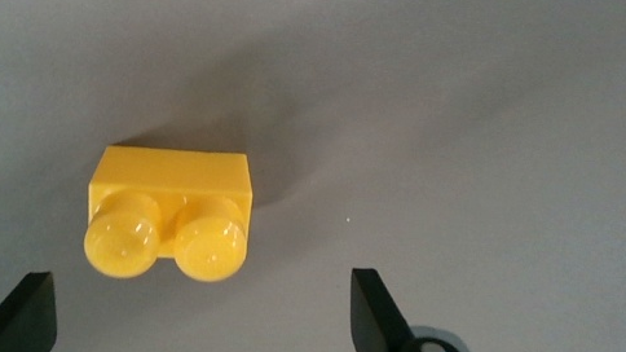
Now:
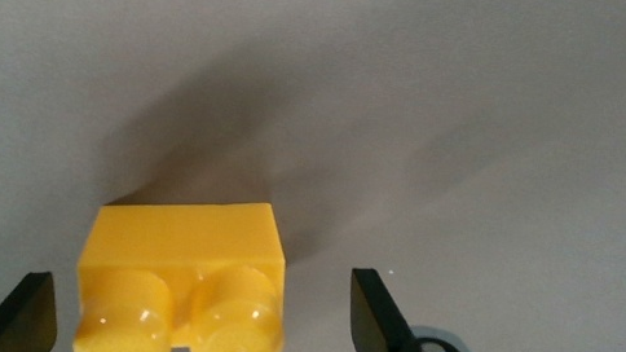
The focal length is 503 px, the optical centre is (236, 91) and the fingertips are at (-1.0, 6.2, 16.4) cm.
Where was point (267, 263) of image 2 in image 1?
[238, 195]
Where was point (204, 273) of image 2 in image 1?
[188, 198]
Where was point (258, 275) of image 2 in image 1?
[230, 203]
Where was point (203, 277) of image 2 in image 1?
[187, 201]
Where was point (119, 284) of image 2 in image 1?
[121, 200]
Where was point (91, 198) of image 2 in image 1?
[103, 139]
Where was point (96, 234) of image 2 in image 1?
[106, 165]
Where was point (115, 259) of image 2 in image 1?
[118, 183]
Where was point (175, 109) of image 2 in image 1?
[179, 71]
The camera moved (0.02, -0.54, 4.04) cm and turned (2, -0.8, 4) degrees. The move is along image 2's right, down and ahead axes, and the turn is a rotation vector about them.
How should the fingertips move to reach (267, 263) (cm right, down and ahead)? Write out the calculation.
In image 1: (238, 195)
Lens distortion: small
With the camera's turn undone = (238, 195) rotated by (-2, 0.8, -4) degrees = (253, 213)
Disparity in y = 213 − 263 = -50 px
Pixels from centre = 213 − 91 = 122 px
Depth = (focal length × move down − pixels from centre × move ahead) / disparity = (503 × (-0.54) − 122 × 4.04) / (-50) = (-271.62 − 492.88) / (-50) = -764.5 / (-50) = 15.3 cm
Right of the camera = (x − centre x) × depth / focal length = (267 − 236) × 15.3 / 503 = 0.9 cm
Down from the camera = (y − centre y) × depth / focal length = (263 − 91) × 15.3 / 503 = 5.2 cm
Offset = (right, down, depth) − fingertips = (0.9, 5.2, 15.3) − (-1.0, 6.2, 16.4) = (1.9, -1.0, -1.1) cm
Between the fingers? maybe
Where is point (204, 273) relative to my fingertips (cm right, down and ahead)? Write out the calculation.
In image 1: (188, 198)
Lens distortion: small
With the camera's turn undone = (188, 198) rotated by (-2, 0.8, -4) degrees = (203, 219)
Disparity in y = 219 − 273 = -54 px
Pixels from centre = 219 − 91 = 128 px
Depth = (focal length × move down − pixels from centre × move ahead) / disparity = (503 × (-0.54) − 128 × 4.04) / (-54) = (-271.62 − 517.12) / (-54) = -788.74 / (-54) = 14.6 cm
Right of the camera = (x − centre x) × depth / focal length = (204 − 236) × 14.6 / 503 = -0.9 cm
Down from the camera = (y − centre y) × depth / focal length = (273 − 91) × 14.6 / 503 = 5.3 cm
Offset = (right, down, depth) − fingertips = (-0.9, 5.3, 14.6) − (-1.0, 6.2, 16.4) = (0.1, -0.9, -1.8) cm
Between the fingers? maybe
